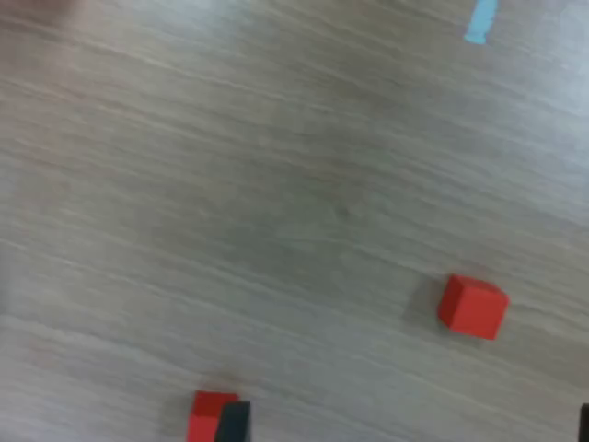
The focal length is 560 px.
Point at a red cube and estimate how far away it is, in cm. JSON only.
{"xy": [473, 306], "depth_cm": 29.4}
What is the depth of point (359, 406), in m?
0.334
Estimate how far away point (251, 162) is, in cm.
30.1
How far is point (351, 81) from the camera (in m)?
0.293
